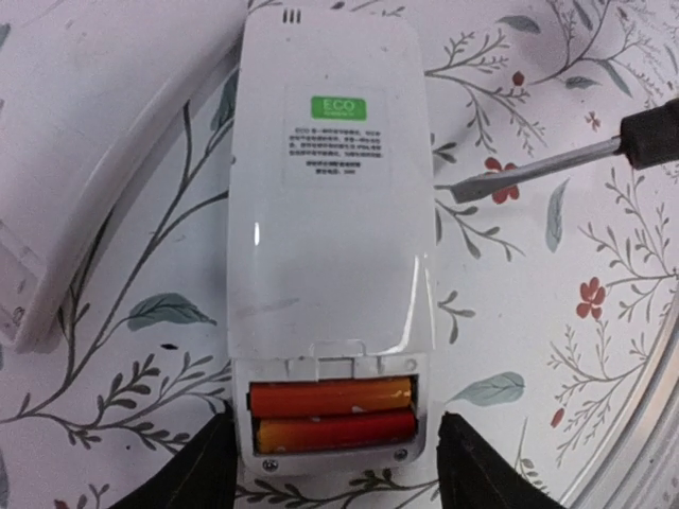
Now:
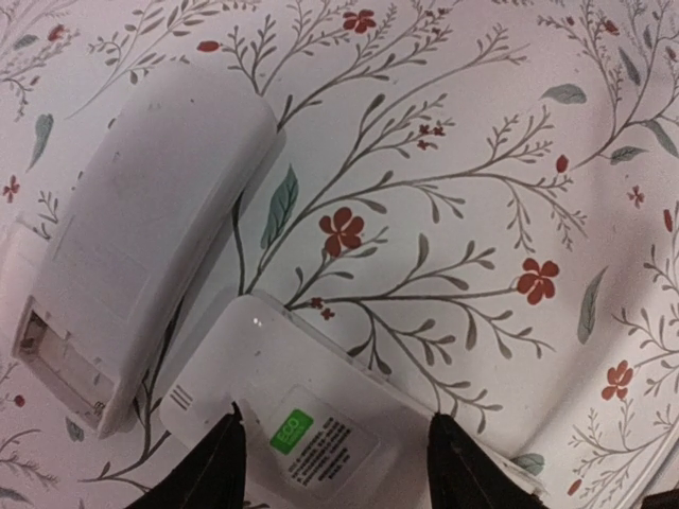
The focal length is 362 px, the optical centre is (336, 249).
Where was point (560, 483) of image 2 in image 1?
[543, 410]
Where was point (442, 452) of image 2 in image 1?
on the gripper
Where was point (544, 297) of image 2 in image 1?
[509, 198]
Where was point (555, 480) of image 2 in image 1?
[537, 407]
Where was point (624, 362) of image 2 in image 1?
[595, 279]
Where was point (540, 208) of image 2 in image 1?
[499, 113]
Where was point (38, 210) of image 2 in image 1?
out of view
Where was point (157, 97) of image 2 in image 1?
out of view
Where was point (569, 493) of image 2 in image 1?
[552, 424]
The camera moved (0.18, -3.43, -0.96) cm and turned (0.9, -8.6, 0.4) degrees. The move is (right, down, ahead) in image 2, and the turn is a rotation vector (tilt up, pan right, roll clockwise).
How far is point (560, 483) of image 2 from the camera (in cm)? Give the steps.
In image 1: (543, 410)
Lens distortion: too large to triangulate
Depth ≈ 10.9 cm
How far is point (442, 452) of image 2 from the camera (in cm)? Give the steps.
In image 1: it moves with the camera, so can't triangulate
Depth ≈ 8.0 cm
